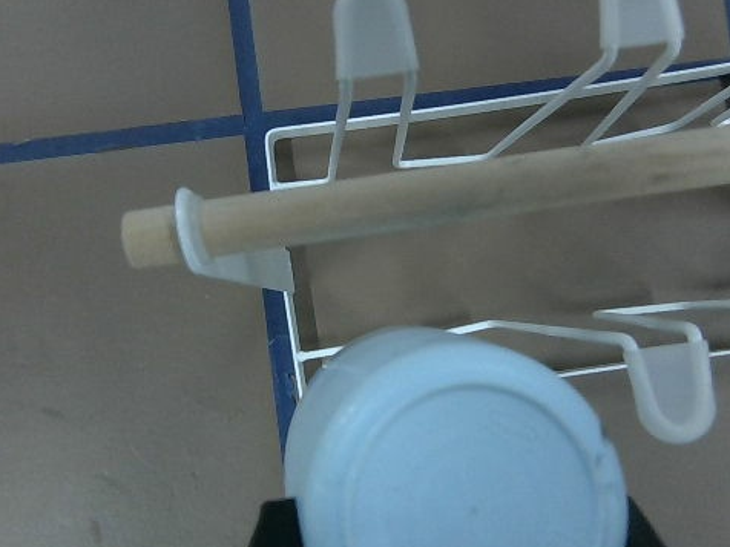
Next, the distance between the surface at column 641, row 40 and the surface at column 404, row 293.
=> 17.7 cm.
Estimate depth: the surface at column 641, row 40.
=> 17.8 cm.
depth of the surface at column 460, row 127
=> 33.7 cm.
